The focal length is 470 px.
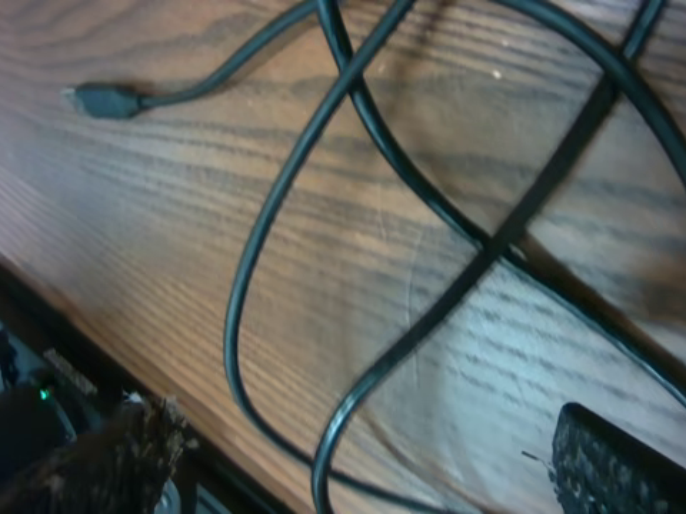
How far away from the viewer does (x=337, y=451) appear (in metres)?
0.185

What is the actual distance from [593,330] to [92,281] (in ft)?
0.818

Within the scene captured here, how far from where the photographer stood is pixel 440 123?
121 mm

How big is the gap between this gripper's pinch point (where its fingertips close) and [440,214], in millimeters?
59

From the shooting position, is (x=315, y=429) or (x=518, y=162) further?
(x=315, y=429)

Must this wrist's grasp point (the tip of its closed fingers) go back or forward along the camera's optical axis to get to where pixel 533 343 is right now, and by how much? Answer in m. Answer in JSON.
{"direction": "forward", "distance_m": 0.030}

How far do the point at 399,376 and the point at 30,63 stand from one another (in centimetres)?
22.6

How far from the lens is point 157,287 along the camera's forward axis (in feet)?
0.733

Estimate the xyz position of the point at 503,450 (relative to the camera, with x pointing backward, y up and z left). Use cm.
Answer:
(-14.0, -6.0, -5.0)

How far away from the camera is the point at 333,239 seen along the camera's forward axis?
0.154m

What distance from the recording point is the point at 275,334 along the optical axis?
0.186m

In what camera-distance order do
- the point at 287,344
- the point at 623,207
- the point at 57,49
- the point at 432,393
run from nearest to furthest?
the point at 623,207 < the point at 432,393 < the point at 287,344 < the point at 57,49

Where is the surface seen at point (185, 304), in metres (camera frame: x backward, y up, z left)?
(-0.216, -0.022, 0.072)

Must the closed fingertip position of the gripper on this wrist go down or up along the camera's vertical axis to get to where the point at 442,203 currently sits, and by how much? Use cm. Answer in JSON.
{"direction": "up", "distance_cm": 4.9}

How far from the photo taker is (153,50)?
17.6 cm

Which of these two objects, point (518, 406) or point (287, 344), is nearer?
point (518, 406)

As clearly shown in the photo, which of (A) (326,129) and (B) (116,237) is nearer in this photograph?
(A) (326,129)

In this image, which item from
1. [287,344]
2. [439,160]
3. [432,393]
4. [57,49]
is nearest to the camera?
[439,160]

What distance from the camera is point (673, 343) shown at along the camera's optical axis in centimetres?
10.4

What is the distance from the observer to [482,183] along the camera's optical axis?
0.119 meters

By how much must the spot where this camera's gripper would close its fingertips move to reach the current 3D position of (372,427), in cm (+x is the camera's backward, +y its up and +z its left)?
(-7.6, -2.8, -0.5)

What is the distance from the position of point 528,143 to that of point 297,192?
7.6 centimetres

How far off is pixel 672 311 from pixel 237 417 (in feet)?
0.603

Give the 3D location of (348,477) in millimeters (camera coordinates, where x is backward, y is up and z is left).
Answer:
(-186, -89, -2)

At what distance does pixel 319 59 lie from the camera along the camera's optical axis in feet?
0.448

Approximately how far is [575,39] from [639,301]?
0.203 feet

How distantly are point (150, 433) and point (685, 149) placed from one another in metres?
0.116
